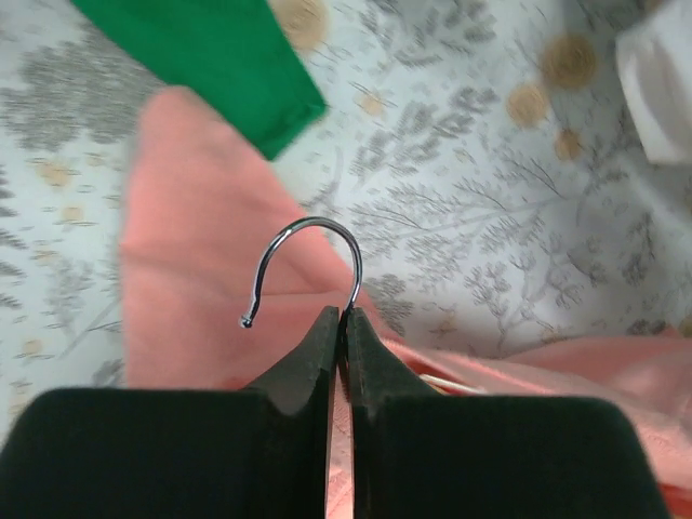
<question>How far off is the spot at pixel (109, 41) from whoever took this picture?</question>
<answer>About 258 millimetres.</answer>
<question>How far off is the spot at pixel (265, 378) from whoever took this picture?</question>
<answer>About 86 millimetres.</answer>
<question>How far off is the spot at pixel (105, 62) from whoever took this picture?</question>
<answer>About 258 millimetres.</answer>
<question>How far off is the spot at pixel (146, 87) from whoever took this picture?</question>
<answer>About 261 millimetres.</answer>
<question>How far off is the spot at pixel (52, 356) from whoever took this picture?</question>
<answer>About 264 millimetres.</answer>
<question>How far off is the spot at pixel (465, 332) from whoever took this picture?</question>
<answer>About 285 millimetres.</answer>
